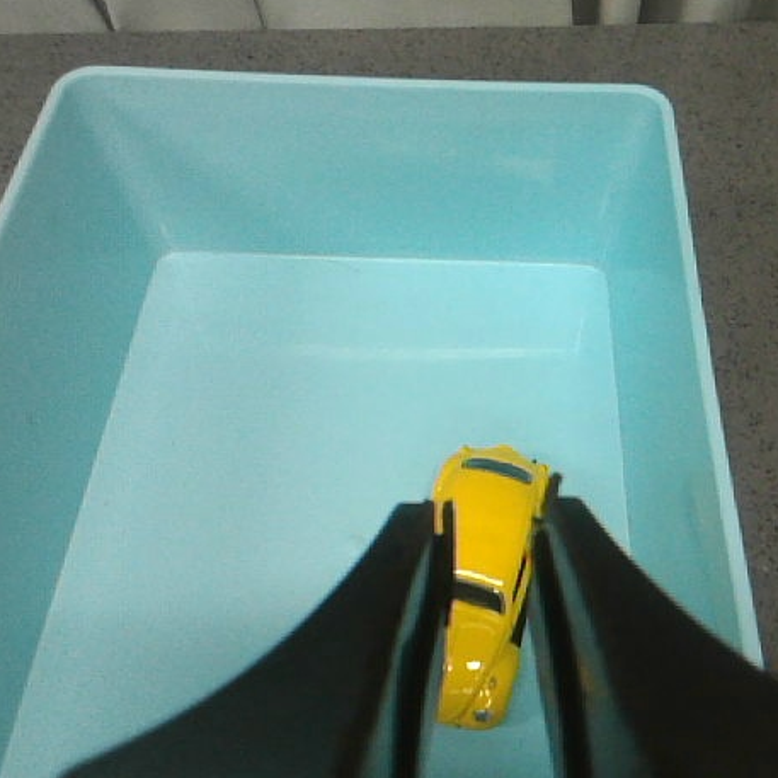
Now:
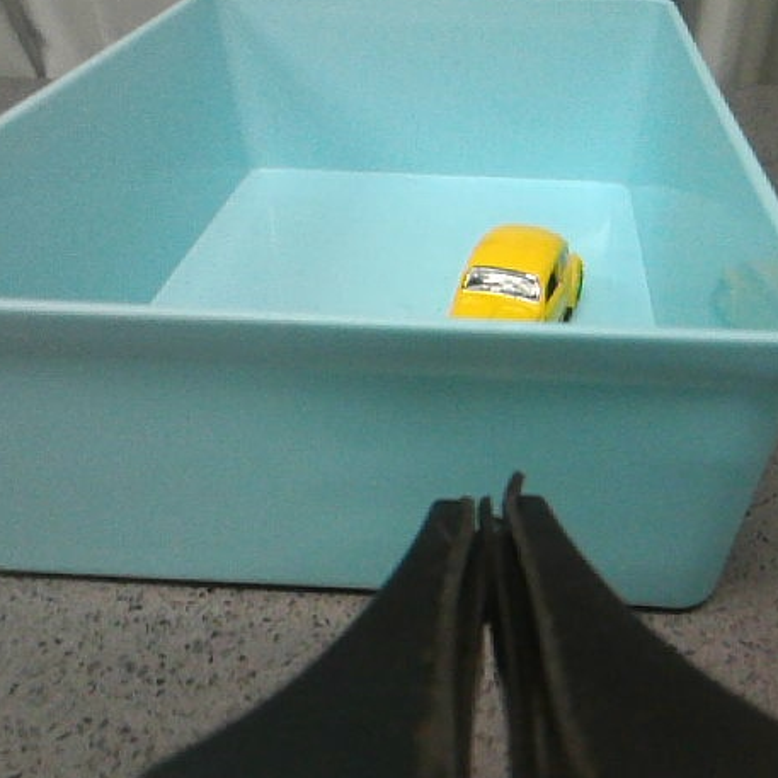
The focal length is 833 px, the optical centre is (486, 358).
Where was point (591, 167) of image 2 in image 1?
[563, 249]
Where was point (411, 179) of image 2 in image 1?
[351, 264]
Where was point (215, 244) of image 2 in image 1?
[128, 416]
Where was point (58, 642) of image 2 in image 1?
out of view
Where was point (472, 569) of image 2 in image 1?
on the gripper
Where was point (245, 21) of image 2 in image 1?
[122, 115]
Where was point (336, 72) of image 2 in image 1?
[247, 164]
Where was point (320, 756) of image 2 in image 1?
on the gripper
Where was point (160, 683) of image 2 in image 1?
out of view
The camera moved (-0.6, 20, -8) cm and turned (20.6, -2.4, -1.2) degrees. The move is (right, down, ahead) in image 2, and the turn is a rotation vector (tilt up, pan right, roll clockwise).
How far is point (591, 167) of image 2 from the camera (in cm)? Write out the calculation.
Match in image 1: (563, 249)
Lens distortion: small
With the camera's turn undone = (563, 249) rotated by (-20.6, 2.4, 1.2) degrees = (600, 555)
Shift in y = 555 - 167 = 388 px
Pixels from centre = 555 - 358 = 197 px
Depth = (focal length × move down - pixels from centre × move ahead) / shift = (833 × 20 - 197 × (-8)) / 388 = (16660 - (-1576)) / 388 = 18236 / 388 = 47.0 cm
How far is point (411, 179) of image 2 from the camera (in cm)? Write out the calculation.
Match in image 1: (351, 264)
Lens distortion: small
With the camera's turn undone = (351, 264) rotated by (-20.6, 2.4, 1.2) degrees = (383, 565)
Shift in y = 565 - 179 = 386 px
Pixels from centre = 565 - 358 = 207 px
Depth = (focal length × move down - pixels from centre × move ahead) / shift = (833 × 20 - 207 × (-8)) / 386 = (16660 - (-1656)) / 386 = 18316 / 386 = 47.5 cm
